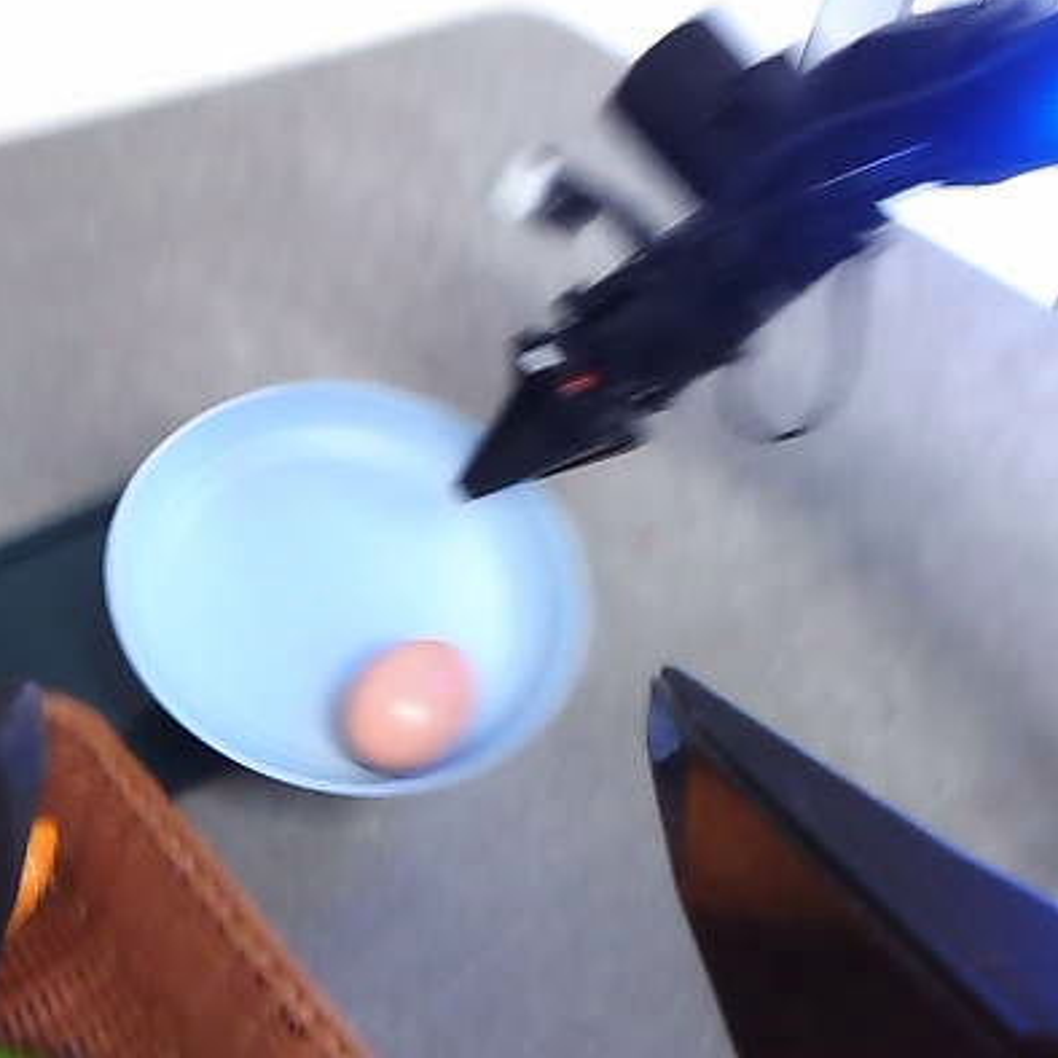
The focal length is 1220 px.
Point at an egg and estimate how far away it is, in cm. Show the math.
Pixel: (412, 696)
Endpoints: (408, 643), (408, 772)
Apparent span = 772 − 643 = 129 px
Real span ≈ 5.8 cm
Distance = focal length × real span ÷ apparent span = 1220 × 5.8 ÷ 129 = 54.9 cm
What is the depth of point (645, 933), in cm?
52.4
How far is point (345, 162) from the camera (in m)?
0.960
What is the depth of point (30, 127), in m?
0.929
